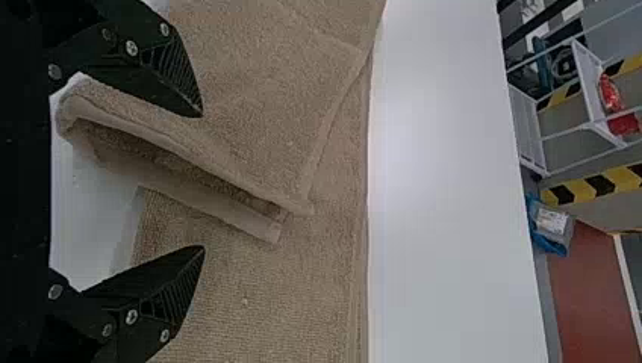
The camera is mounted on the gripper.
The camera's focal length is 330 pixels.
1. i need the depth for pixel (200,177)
about 8.8 inches
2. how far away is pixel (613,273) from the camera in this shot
about 84.6 inches
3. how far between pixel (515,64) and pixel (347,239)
about 101.4 inches
